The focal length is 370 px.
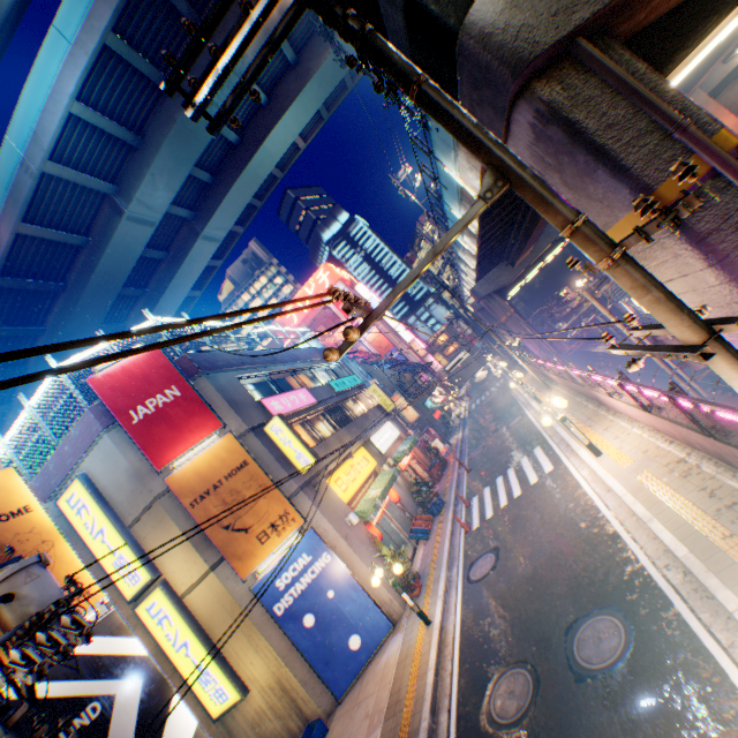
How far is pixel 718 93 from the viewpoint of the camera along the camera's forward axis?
31.6 metres

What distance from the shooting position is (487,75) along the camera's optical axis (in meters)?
6.39

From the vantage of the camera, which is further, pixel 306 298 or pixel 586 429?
pixel 586 429

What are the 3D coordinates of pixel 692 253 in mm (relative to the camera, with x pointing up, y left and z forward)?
(1917, -5352, 6105)

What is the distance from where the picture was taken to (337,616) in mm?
12312

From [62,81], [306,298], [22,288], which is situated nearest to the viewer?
[306,298]

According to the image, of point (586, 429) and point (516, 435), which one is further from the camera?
point (516, 435)

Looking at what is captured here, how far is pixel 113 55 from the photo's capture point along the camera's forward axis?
16.0m

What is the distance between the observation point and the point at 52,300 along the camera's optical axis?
22578 millimetres

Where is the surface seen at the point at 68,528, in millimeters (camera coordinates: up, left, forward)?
(-5714, 10748, 13203)

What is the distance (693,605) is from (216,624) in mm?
12838

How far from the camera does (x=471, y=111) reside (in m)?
7.80

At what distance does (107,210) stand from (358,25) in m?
23.1

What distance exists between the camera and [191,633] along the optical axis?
12062 millimetres

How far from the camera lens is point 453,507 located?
60.8 ft

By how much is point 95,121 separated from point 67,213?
5215mm

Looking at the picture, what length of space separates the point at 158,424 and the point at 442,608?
449 inches

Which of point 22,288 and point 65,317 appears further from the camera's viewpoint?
point 65,317

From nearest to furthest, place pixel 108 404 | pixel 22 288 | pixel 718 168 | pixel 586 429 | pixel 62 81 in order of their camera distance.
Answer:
pixel 718 168, pixel 108 404, pixel 586 429, pixel 62 81, pixel 22 288

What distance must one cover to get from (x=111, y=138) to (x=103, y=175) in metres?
1.96

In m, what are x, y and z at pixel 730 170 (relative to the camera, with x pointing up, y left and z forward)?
(2.92, -5.31, 5.42)

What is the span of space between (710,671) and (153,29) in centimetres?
2622

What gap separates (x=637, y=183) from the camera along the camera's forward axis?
5.98m
